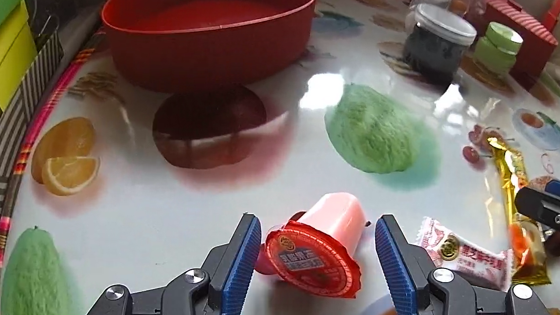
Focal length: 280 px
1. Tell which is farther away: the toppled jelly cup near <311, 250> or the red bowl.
The red bowl.
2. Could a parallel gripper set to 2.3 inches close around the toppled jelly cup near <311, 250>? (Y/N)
Y.
